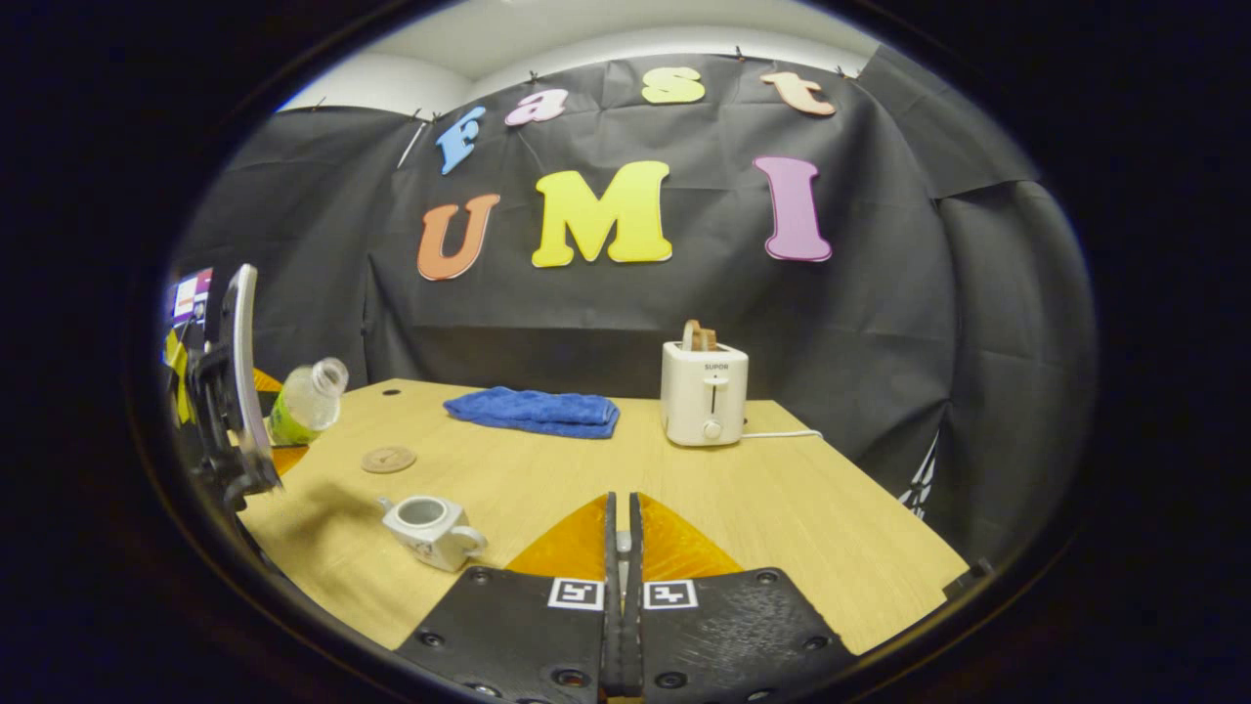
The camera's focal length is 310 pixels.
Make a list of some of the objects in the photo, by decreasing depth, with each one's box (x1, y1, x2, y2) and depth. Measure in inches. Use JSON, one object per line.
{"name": "orange letter", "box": [417, 194, 500, 281], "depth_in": 31.5}
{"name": "yellow letter", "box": [532, 161, 672, 268], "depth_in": 25.9}
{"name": "blue towel", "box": [444, 386, 620, 439], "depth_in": 22.0}
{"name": "purple letter", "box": [754, 156, 832, 262], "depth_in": 21.5}
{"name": "white toaster", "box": [661, 341, 748, 446], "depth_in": 17.9}
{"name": "round wooden coaster", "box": [362, 446, 415, 473], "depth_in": 13.5}
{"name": "white mug", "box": [378, 496, 488, 571], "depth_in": 6.5}

